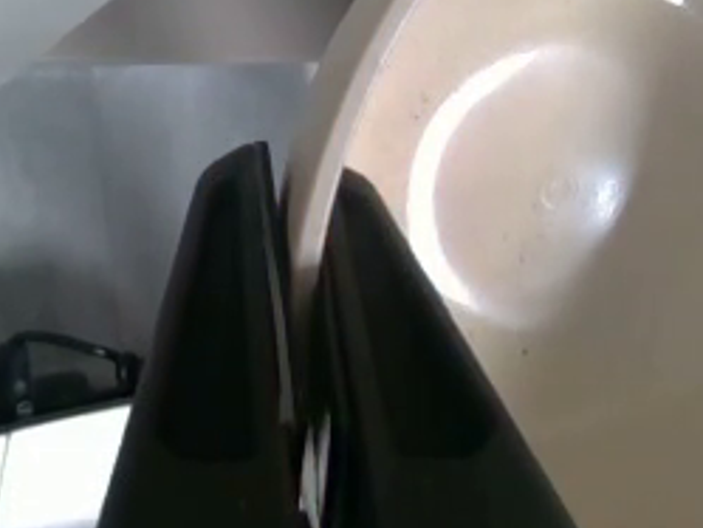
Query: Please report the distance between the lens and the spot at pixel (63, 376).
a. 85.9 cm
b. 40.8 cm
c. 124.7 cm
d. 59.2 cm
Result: d
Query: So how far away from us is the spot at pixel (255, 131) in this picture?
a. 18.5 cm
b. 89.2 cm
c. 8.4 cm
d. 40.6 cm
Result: b
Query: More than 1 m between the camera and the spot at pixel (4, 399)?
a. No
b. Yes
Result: a
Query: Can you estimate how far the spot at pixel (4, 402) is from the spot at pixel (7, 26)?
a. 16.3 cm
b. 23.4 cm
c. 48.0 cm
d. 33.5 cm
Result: b
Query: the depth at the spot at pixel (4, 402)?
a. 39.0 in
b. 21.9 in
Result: b
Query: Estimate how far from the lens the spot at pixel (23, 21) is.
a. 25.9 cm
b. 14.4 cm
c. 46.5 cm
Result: c
